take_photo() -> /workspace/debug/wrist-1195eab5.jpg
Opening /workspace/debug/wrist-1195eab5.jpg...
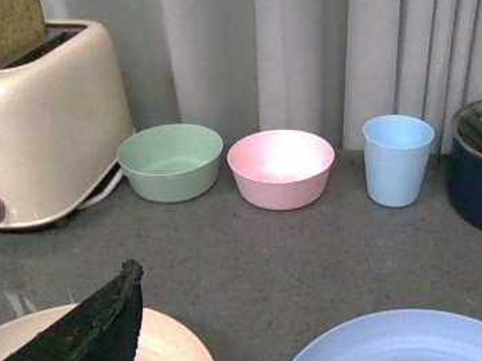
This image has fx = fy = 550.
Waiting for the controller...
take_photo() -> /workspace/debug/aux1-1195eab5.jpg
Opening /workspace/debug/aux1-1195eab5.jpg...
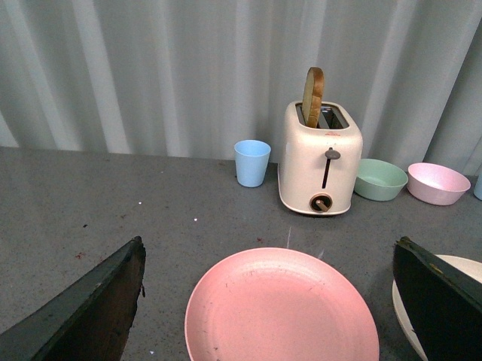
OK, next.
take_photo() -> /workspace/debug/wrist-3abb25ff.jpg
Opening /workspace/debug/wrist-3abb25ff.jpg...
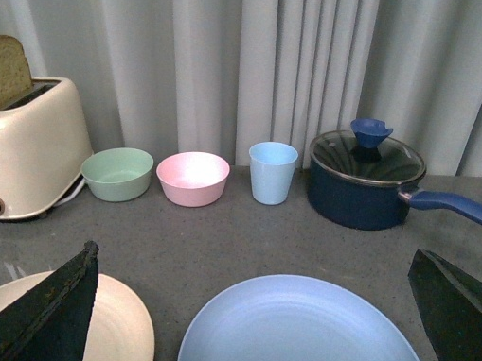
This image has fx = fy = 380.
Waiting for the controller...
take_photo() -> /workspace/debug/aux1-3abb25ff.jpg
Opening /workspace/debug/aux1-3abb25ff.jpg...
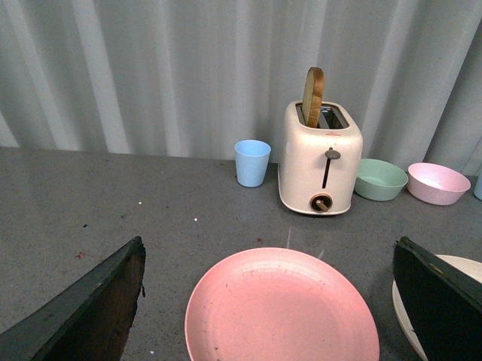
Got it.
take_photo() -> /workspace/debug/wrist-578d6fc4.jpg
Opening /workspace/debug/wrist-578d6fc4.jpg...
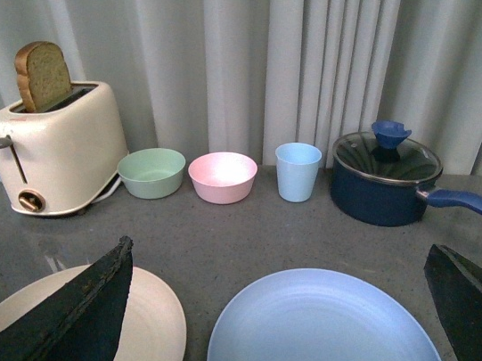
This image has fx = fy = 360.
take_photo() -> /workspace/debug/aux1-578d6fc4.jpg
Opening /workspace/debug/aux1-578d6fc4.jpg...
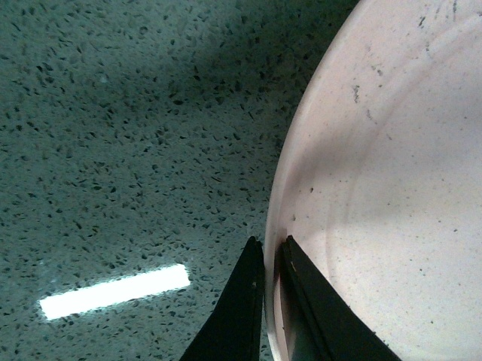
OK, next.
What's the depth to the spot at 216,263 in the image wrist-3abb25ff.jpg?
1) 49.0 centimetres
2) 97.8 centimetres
1
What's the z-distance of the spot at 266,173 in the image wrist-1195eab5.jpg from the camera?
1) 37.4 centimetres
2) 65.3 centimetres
2
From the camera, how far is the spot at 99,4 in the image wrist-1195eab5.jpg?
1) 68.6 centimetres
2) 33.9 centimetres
1
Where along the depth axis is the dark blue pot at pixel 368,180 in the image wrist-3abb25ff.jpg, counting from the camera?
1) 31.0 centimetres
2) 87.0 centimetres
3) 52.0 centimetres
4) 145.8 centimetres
3
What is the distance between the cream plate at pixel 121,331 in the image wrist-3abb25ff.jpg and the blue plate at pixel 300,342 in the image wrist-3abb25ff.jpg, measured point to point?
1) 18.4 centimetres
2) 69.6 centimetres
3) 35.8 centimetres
1
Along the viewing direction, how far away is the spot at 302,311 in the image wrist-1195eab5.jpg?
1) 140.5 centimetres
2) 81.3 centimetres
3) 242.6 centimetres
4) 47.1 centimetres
4
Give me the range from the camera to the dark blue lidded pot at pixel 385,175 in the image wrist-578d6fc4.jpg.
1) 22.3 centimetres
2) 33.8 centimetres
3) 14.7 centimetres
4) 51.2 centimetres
4
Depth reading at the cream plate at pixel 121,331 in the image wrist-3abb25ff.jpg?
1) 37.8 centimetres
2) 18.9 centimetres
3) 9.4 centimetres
1
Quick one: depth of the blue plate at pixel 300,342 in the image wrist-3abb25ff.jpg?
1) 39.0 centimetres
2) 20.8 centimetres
1
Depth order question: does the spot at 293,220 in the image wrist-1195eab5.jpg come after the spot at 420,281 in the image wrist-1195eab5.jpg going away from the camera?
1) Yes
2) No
1
